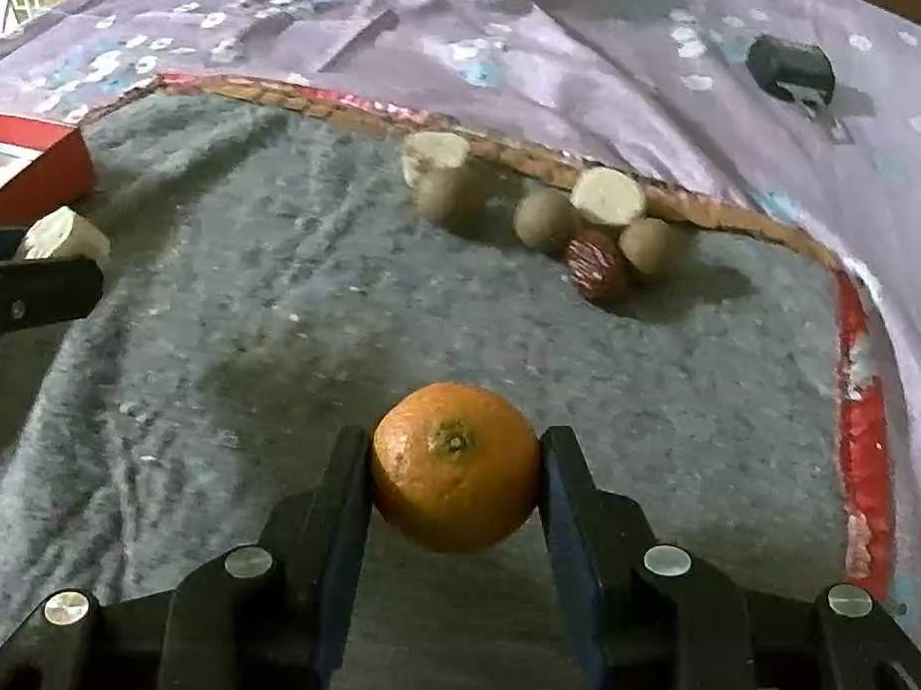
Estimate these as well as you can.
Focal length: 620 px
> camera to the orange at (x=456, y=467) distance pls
10.4 cm
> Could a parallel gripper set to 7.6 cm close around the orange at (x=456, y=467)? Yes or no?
yes
